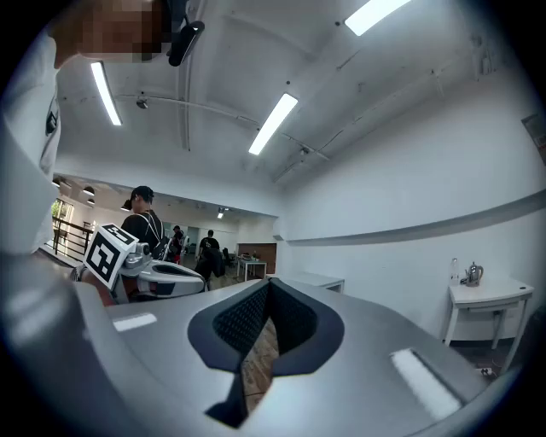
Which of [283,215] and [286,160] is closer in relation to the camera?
[286,160]

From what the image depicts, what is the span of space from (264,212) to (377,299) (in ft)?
9.84

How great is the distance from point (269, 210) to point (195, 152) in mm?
2464

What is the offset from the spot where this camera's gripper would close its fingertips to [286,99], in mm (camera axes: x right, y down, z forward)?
(160, -1410, 1073)

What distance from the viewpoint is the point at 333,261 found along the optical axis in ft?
7.19

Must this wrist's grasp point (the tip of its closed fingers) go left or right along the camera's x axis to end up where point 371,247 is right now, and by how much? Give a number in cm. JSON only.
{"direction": "right", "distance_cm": 148.9}

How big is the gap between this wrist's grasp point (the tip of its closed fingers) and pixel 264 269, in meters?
4.76

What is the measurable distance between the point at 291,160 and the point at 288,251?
2.38m

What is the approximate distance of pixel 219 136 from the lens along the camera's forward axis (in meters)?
2.31

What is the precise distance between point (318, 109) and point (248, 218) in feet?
17.37

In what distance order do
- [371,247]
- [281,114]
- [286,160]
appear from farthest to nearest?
[286,160] > [371,247] > [281,114]

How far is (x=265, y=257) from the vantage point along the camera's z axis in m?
4.63

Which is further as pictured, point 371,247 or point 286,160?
point 286,160

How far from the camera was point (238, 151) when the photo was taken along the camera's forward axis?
2.78 m

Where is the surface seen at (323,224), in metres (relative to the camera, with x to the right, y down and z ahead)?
(0.983, 0.167, 2.385)

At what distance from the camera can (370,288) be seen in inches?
58.26

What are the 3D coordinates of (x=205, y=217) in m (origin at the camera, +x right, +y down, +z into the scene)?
(-3.087, 0.042, 5.435)

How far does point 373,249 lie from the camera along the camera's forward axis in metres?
1.60

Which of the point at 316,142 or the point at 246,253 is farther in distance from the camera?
the point at 246,253

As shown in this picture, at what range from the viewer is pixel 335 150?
2237 mm

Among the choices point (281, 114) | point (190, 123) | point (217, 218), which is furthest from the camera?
point (217, 218)

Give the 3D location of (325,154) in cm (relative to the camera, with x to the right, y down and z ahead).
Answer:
(108.4, -127.2, 239.9)

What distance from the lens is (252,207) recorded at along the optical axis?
3286 mm

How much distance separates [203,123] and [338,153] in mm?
2717

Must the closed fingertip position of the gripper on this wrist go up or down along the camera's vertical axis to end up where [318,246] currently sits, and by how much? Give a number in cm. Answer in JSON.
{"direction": "down", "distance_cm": 58.2}

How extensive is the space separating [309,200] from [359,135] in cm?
165.5

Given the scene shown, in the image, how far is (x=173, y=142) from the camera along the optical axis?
2.35 m
